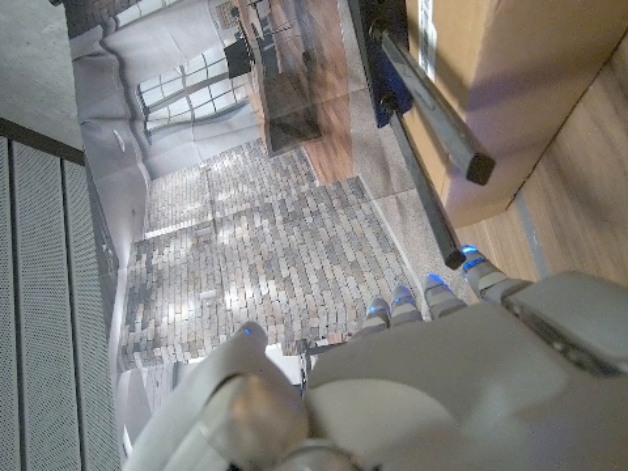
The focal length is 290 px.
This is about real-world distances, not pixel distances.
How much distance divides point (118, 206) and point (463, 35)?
2.786 ft

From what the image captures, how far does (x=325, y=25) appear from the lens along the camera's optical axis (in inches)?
25.10

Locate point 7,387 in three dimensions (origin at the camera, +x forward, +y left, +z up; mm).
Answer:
(1107, 1133, -522)

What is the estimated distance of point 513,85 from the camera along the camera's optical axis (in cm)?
12.9

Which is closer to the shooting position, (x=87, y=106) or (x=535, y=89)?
(x=535, y=89)

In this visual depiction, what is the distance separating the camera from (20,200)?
1300 mm

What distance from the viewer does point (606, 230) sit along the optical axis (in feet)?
0.486

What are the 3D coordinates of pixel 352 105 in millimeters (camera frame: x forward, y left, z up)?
(610, -82, 246)

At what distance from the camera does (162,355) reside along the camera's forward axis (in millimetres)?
680

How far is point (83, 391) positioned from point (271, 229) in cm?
135.4

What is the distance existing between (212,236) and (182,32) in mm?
469

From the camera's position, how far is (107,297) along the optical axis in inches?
29.24

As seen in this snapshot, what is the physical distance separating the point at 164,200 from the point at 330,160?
42.0 centimetres

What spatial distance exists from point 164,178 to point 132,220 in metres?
0.127

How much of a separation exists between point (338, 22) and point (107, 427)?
5.849 feet

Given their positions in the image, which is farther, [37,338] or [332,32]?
[37,338]

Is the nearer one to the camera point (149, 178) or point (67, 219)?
point (149, 178)

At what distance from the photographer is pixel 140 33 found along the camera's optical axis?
78.5 centimetres

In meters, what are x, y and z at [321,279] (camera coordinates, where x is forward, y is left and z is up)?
(0.591, -0.016, -0.084)

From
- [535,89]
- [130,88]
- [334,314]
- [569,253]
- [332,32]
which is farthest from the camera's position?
[130,88]

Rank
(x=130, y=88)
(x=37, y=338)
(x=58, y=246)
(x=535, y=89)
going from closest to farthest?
(x=535, y=89), (x=130, y=88), (x=37, y=338), (x=58, y=246)

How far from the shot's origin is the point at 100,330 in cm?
146.7

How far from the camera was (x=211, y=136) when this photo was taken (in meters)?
0.691
